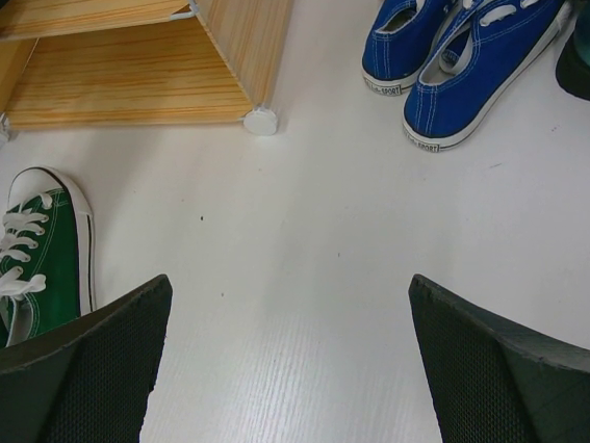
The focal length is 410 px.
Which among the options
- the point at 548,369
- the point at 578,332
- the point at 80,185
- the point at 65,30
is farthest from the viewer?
the point at 80,185

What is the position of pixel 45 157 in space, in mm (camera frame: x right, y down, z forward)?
(-335, -86, 540)

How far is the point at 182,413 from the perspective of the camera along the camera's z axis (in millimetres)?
362

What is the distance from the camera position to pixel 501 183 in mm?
363

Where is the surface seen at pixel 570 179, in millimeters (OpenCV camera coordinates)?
(237, -36, 348)

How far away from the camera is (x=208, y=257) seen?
416 millimetres

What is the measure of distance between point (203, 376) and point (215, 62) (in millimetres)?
358

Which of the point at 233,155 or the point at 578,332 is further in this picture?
the point at 233,155

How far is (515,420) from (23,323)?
0.422 m

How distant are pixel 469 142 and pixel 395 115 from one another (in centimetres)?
7.8

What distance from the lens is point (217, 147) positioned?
18.35 inches

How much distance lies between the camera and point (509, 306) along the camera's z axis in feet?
1.064

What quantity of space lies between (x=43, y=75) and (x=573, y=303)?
695mm

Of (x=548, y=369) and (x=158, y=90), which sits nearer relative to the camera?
(x=548, y=369)

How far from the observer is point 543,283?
324mm

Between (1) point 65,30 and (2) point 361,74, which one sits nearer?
(1) point 65,30

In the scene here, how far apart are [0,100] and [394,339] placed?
2.005 ft

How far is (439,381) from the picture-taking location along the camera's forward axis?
119mm

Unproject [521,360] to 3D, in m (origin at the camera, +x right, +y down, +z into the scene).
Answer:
(0.043, 0.026, 0.075)

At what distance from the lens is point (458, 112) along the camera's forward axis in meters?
0.354

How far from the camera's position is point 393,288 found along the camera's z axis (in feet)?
1.163

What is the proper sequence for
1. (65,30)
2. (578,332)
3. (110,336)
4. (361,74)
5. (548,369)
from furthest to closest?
(361,74), (65,30), (578,332), (110,336), (548,369)

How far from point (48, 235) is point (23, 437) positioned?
42.1 cm
